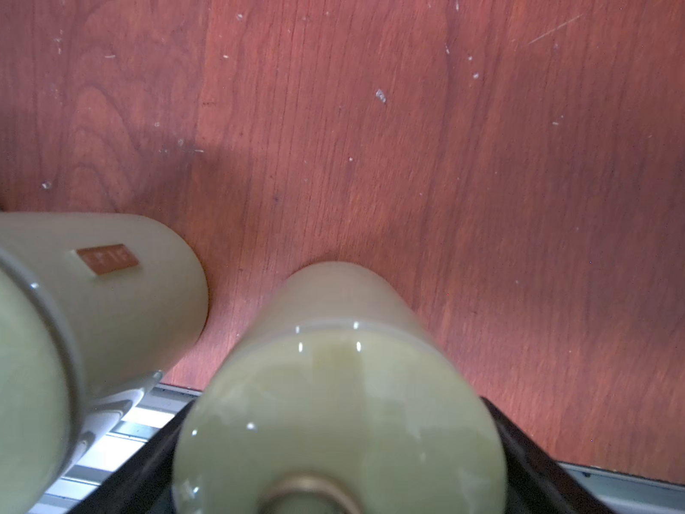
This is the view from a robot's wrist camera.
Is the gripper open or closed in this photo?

It cannot be determined.

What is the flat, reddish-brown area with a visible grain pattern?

A wood-grain surface.

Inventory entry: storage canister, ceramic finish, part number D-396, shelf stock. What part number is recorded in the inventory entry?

The recorded part number is D-396.

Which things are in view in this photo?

Two glossy, pale green rounded containers, a reddish-brown wood-grain surface, and some metallic and black parts along the lower edge are in view.

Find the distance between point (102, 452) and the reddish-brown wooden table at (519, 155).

It's about 26.1 cm.

